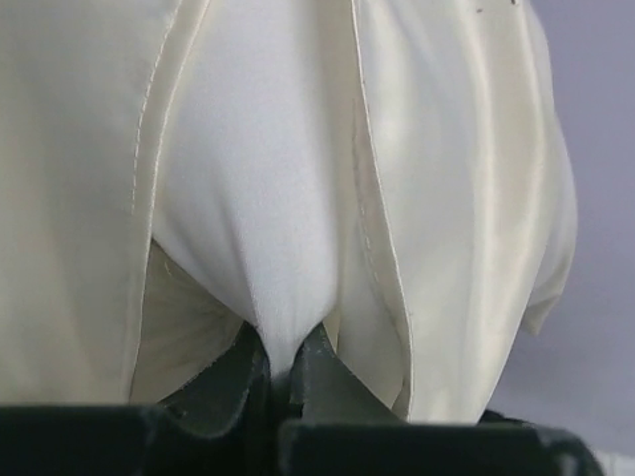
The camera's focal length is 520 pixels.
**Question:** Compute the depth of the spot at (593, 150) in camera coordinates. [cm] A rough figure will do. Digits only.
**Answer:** 75

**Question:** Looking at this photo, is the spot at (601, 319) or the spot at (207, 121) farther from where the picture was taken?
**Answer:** spot at (601, 319)

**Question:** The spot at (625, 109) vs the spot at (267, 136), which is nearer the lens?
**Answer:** spot at (267, 136)

